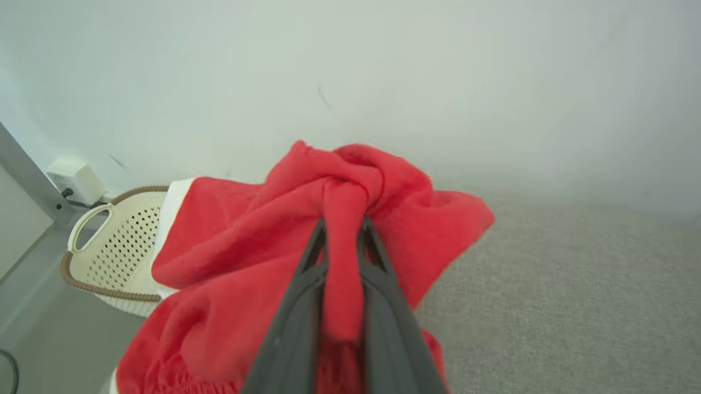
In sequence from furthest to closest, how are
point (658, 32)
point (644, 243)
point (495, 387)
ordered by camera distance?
point (658, 32)
point (644, 243)
point (495, 387)

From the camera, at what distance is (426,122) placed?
0.385m

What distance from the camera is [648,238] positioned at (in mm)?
261

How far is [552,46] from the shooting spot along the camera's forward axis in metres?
0.320

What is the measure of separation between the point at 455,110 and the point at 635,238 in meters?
0.211

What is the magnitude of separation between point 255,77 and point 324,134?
0.106 metres

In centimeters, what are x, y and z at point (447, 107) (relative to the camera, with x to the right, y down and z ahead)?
(11.0, -10.3, 37.1)

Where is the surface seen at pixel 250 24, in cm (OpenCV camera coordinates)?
(-10.8, -18.7, 34.2)

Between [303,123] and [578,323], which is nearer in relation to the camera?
[578,323]

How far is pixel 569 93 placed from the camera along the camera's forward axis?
34.5cm

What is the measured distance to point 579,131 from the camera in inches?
14.53

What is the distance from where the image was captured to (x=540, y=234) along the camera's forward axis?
25.9 cm

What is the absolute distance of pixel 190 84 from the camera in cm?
39.4

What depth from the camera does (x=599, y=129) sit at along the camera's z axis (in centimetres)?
36.3

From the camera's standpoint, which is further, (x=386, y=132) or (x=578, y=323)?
(x=386, y=132)

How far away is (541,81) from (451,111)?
0.310ft

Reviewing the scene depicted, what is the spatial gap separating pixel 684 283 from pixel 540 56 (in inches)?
9.30

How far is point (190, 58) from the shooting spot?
1.222 feet

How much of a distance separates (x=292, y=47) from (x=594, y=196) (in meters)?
0.423

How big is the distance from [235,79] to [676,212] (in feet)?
1.962

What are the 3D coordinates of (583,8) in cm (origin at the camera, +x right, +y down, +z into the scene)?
(21.5, -17.4, 29.7)

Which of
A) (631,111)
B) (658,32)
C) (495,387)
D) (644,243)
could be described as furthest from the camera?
(631,111)
